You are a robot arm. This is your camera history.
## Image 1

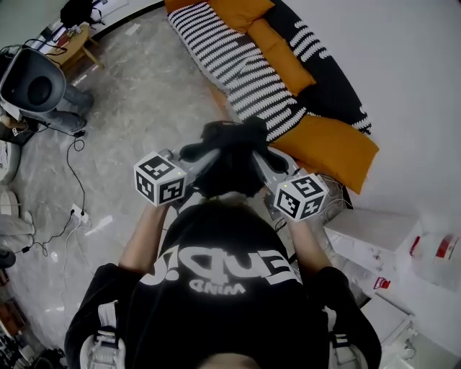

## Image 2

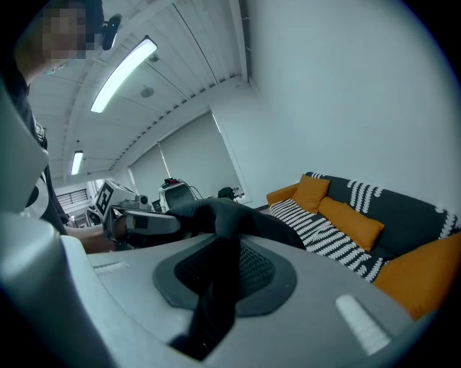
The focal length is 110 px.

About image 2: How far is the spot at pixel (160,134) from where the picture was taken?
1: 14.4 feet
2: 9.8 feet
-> 2
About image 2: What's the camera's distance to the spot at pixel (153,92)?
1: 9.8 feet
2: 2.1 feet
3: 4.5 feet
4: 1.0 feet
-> 3
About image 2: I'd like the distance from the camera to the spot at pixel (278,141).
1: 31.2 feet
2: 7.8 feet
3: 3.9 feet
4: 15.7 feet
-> 2
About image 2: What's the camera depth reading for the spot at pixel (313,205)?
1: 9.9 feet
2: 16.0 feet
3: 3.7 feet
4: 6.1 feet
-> 3
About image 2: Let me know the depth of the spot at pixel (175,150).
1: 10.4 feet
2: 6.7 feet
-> 1
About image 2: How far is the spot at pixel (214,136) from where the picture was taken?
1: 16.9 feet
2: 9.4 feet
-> 2
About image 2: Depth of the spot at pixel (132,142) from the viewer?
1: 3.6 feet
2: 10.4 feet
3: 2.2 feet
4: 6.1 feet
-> 2
